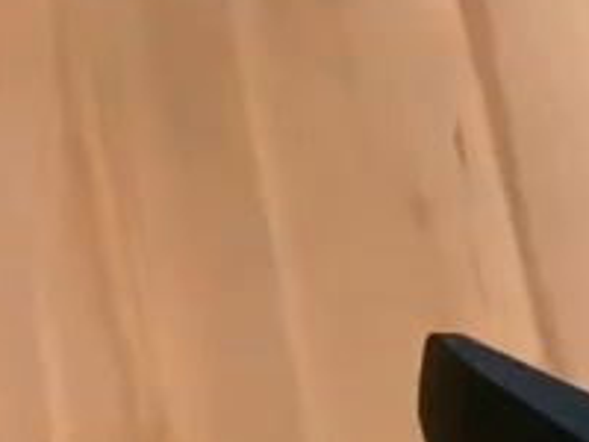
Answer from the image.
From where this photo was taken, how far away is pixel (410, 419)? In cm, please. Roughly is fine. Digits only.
36

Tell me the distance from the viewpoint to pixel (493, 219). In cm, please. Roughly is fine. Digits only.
38

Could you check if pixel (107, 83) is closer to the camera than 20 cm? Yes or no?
No.

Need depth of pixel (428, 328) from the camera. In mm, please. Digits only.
368

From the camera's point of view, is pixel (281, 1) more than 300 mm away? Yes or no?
Yes.

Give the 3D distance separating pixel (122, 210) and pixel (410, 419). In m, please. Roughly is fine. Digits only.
0.13

